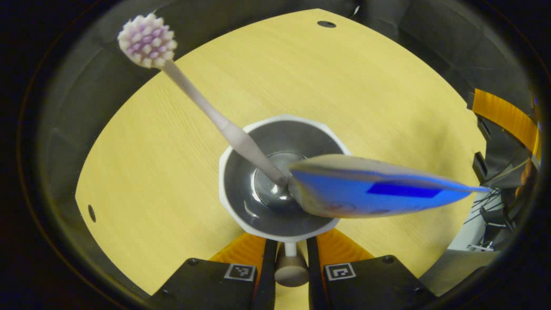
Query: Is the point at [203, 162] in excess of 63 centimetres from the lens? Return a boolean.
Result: False
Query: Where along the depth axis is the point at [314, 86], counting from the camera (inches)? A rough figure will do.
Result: ~11 inches.
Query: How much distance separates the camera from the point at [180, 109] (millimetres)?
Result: ~295 millimetres.
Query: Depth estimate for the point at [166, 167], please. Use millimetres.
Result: ~270 millimetres.
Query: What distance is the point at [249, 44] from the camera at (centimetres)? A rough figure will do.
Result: ~33 centimetres.
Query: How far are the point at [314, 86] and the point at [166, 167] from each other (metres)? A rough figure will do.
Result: ~0.34 metres.
